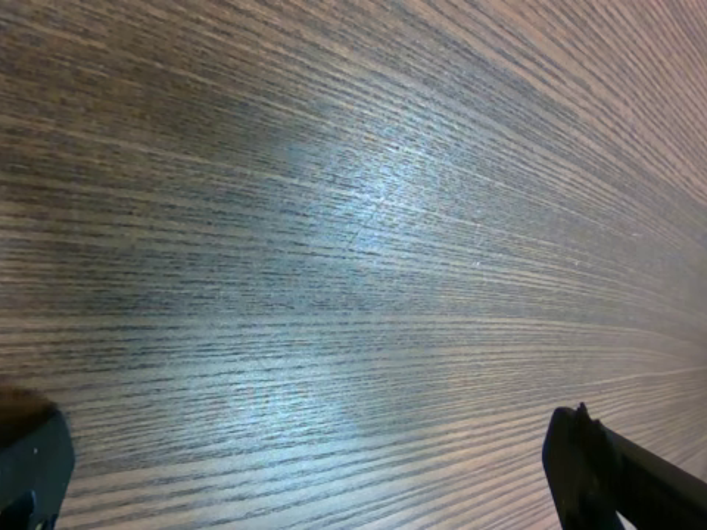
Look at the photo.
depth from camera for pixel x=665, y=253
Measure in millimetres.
297 mm
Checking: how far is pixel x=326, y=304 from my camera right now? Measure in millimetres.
129 mm
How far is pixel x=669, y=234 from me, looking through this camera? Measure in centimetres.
29.1 cm
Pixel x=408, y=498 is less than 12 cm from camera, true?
no
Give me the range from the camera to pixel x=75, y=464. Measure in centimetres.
9.7 cm
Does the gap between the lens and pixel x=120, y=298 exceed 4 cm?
yes
